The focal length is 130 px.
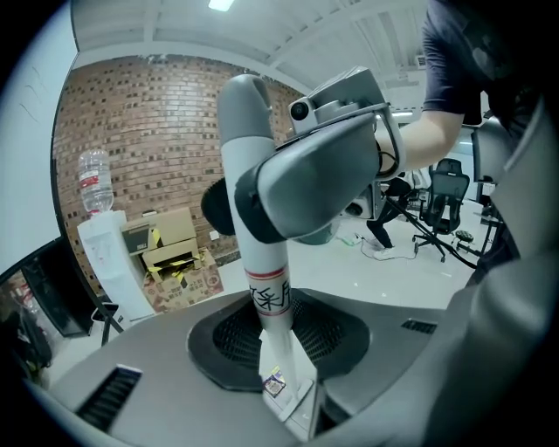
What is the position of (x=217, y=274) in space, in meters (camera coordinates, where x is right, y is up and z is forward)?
(-0.463, -0.464, 0.982)

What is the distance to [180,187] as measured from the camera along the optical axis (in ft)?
3.399

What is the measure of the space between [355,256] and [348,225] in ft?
3.525

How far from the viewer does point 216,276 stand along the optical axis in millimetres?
974

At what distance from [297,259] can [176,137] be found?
174.0 centimetres

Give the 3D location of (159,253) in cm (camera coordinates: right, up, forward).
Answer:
(-76.9, -23.8, 69.9)

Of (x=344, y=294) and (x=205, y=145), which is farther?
(x=205, y=145)

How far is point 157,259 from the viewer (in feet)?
2.244

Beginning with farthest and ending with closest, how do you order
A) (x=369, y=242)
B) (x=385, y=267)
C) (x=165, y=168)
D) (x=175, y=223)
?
1. (x=369, y=242)
2. (x=385, y=267)
3. (x=165, y=168)
4. (x=175, y=223)

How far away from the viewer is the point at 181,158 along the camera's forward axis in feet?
3.243

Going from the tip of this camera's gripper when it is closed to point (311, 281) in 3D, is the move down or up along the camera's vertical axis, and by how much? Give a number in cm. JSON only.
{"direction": "down", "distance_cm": 51.4}

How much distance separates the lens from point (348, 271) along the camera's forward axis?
112.4 cm

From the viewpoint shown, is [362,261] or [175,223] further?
[362,261]

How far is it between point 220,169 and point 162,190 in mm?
594

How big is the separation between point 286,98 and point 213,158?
1509 millimetres

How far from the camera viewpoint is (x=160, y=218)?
730 millimetres

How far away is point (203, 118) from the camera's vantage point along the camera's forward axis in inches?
39.98

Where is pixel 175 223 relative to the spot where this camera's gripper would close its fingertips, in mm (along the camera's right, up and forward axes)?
(-707, 12, 689)

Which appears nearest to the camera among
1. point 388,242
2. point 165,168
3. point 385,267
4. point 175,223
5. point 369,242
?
point 175,223

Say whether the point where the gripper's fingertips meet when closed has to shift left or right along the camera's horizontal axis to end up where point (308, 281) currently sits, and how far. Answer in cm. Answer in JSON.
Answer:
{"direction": "right", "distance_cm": 29.7}

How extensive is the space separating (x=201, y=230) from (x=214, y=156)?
759 millimetres

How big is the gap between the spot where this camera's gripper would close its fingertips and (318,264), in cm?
136.3

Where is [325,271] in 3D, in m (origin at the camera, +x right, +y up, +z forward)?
(0.494, -0.525, 1.181)

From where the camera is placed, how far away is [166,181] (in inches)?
37.22

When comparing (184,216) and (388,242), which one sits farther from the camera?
(388,242)

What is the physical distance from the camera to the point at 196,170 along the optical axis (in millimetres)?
1099

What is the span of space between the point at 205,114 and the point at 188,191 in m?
0.797
